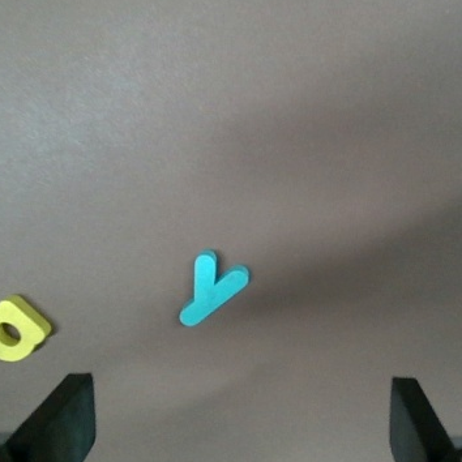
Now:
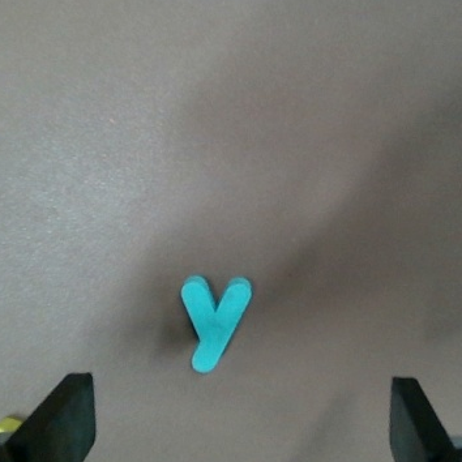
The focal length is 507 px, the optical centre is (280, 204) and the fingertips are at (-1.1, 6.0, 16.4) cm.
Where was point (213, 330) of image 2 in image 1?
[207, 297]
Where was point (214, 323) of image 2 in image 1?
[210, 292]
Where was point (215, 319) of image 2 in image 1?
[212, 289]
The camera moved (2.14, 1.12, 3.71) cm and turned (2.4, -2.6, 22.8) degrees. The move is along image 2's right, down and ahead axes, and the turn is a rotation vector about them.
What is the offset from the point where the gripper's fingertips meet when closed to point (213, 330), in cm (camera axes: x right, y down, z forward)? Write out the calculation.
Match in image 1: (207, 297)
Lens distortion: small
Without the rotation = (207, 297) rotated by (-2.4, 2.6, -22.8) degrees = (275, 335)
Parallax in x = 275 - 213 = 62 px
Pixels from centre = 275 - 280 = -5 px
Depth = (focal length × move right - pixels from centre × move ahead) / parallax = (507 × 2.14 - (-5) × 3.71) / 62 = (1084.98 - (-18.55)) / 62 = 1103.53 / 62 = 17.8 cm
Right of the camera = (x - centre x) × depth / focal length = (213 - 280) × 17.8 / 507 = -2.4 cm
Down from the camera = (y - centre y) × depth / focal length = (330 - 204) × 17.8 / 507 = 4.4 cm
Offset = (right, down, depth) - fingertips = (-2.4, 4.4, 17.8) - (-1.1, 6.0, 16.4) = (-1.3, -1.6, 1.4) cm
Between the fingers? no
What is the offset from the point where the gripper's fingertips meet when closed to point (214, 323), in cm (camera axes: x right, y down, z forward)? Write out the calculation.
Match in image 1: (210, 292)
Lens distortion: small
Without the rotation = (210, 292) rotated by (-2.4, 2.6, -22.8) degrees = (276, 329)
Parallax in x = 276 - 214 = 62 px
Pixels from centre = 276 - 280 = -4 px
Depth = (focal length × move right - pixels from centre × move ahead) / parallax = (507 × 2.14 - (-4) × 3.71) / 62 = (1084.98 - (-14.84)) / 62 = 1099.82 / 62 = 17.7 cm
Right of the camera = (x - centre x) × depth / focal length = (214 - 280) × 17.7 / 507 = -2.3 cm
Down from the camera = (y - centre y) × depth / focal length = (323 - 204) × 17.7 / 507 = 4.2 cm
Offset = (right, down, depth) - fingertips = (-2.3, 4.2, 17.7) - (-1.1, 6.0, 16.4) = (-1.2, -1.8, 1.3) cm
Between the fingers? maybe
